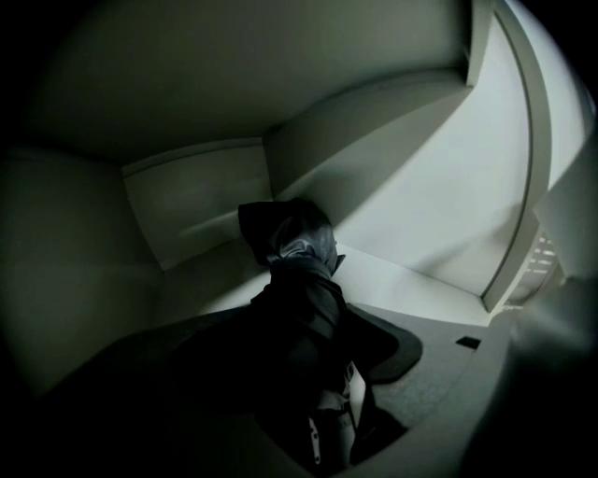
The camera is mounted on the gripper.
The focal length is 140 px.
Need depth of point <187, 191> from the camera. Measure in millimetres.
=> About 216 millimetres from the camera.
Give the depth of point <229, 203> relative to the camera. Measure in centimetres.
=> The depth is 27 centimetres.
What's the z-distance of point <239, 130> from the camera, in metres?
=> Its depth is about 0.20 metres.
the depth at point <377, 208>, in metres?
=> Estimated at 0.16 metres.
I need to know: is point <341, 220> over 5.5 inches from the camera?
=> yes
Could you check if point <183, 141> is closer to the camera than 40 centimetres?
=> yes
